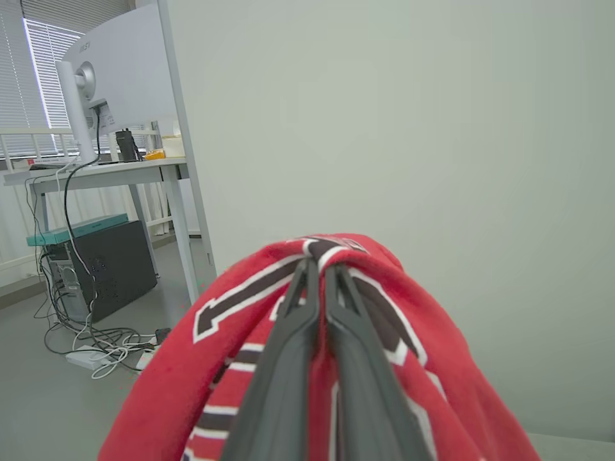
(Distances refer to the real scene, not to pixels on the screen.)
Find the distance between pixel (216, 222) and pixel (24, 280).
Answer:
about 207.4 centimeters
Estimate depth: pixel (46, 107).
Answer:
about 218.6 centimeters
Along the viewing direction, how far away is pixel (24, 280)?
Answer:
about 205.8 centimeters
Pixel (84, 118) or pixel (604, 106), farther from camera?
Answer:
pixel (84, 118)
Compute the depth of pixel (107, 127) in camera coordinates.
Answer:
about 118.4 centimeters
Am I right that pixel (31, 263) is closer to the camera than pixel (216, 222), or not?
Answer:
no
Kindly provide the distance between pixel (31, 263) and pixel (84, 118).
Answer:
about 154.7 centimeters
